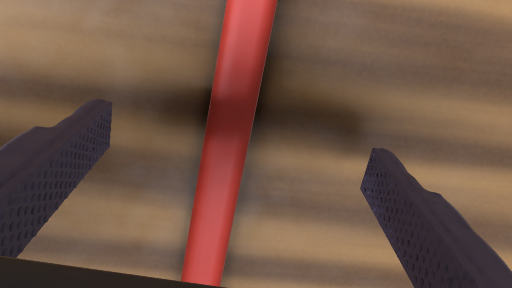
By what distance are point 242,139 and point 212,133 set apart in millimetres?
16

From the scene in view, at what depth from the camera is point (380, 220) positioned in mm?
185

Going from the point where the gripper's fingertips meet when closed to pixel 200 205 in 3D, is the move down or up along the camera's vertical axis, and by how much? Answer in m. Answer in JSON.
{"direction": "down", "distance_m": 0.033}

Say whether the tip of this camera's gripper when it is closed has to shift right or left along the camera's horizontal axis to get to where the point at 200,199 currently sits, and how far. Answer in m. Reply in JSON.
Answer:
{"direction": "left", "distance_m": 0.024}

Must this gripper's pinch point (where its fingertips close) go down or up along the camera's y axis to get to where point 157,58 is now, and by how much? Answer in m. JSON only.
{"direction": "up", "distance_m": 0.048}

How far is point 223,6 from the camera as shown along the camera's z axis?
21.8 cm

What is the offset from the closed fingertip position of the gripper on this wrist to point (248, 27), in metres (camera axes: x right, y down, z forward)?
(0.003, -0.059, -0.004)

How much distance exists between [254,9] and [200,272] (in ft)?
0.503

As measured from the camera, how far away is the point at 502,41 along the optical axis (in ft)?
0.763

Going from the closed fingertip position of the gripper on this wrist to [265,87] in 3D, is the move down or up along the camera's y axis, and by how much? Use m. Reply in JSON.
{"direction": "up", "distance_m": 0.033}

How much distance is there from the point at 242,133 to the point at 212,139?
16mm

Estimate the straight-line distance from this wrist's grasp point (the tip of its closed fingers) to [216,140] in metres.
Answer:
0.021

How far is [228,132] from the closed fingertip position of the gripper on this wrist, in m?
0.017

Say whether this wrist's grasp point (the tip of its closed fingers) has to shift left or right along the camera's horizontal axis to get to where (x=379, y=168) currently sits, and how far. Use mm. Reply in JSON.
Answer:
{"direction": "right", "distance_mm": 65}

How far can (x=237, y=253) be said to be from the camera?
267 millimetres

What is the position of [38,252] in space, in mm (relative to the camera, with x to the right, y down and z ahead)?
(-135, 67, 258)

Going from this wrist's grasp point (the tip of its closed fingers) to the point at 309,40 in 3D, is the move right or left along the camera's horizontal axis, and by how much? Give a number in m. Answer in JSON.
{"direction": "right", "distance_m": 0.036}

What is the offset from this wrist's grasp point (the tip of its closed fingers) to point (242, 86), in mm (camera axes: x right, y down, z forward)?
(0, -31, 6)

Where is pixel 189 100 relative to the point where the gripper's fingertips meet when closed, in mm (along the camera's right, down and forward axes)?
(-30, -26, 24)

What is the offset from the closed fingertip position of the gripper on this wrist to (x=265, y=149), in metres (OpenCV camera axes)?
(0.013, 0.002, 0.037)
